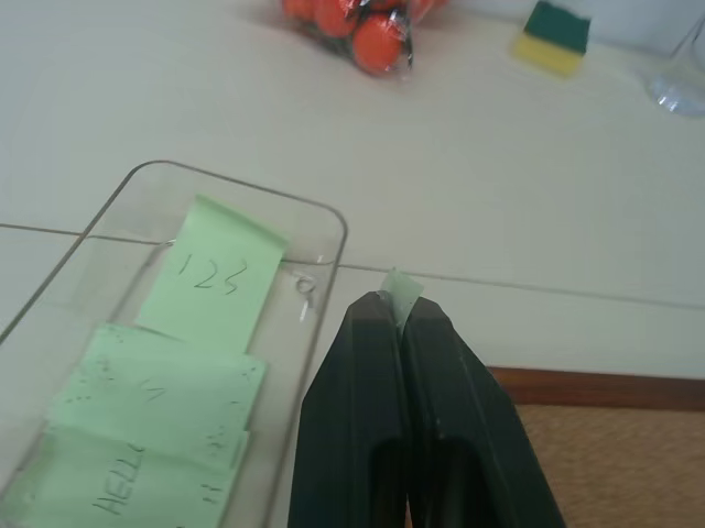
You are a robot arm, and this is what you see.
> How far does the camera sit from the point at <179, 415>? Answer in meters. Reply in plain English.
The point at <179, 415> is at a depth of 0.182m.
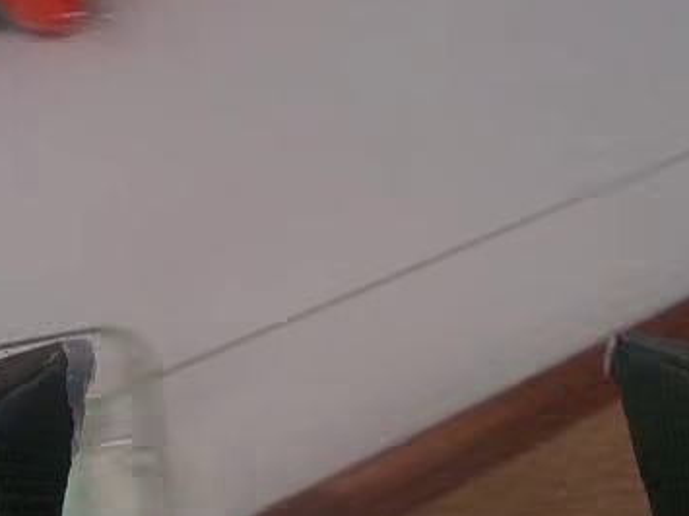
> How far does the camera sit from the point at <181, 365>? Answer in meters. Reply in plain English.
The point at <181, 365> is at a depth of 0.253m.
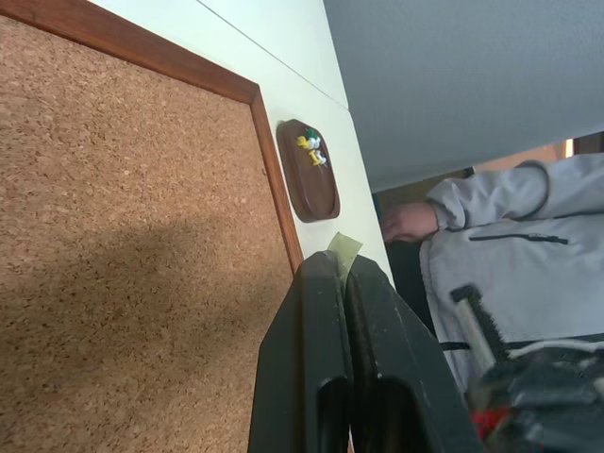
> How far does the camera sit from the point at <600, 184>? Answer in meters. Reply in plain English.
The point at <600, 184> is at a depth of 0.721m.
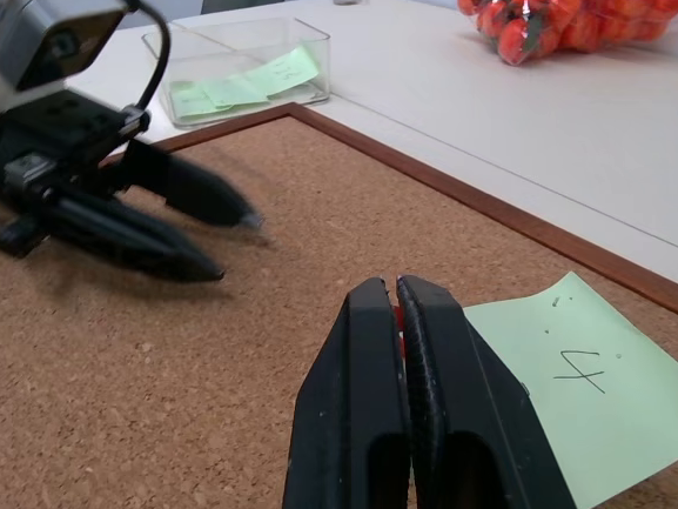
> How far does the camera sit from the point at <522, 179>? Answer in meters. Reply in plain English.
The point at <522, 179> is at a depth of 0.308m.
